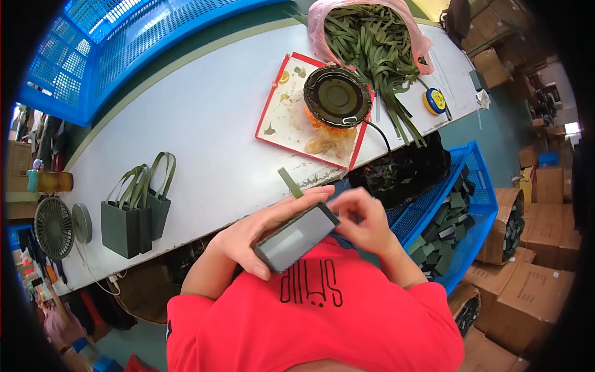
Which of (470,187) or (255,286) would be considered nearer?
(255,286)

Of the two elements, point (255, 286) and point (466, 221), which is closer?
point (255, 286)

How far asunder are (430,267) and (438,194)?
40.4 cm

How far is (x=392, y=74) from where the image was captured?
14.11 inches

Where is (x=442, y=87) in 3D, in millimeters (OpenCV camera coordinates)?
(446, -304, 396)

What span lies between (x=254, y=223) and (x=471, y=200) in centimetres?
142.7

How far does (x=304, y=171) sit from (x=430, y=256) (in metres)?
0.896

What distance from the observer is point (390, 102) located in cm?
36.2

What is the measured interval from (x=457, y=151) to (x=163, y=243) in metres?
1.321

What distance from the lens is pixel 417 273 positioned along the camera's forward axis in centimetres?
28.8

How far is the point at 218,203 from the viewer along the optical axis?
345 millimetres

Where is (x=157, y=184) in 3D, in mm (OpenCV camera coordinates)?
(-288, -5, 315)

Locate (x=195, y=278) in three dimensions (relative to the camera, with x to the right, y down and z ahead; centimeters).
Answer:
(-17.9, 16.2, 27.4)

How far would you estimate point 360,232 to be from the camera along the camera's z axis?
25.2 cm

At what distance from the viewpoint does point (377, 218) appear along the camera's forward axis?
24.4 centimetres

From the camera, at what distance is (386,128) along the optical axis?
0.377 m

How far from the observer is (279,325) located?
0.171 metres

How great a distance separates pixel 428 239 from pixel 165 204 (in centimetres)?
100.5

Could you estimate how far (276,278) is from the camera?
0.781 ft

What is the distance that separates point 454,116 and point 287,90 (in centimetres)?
49.0
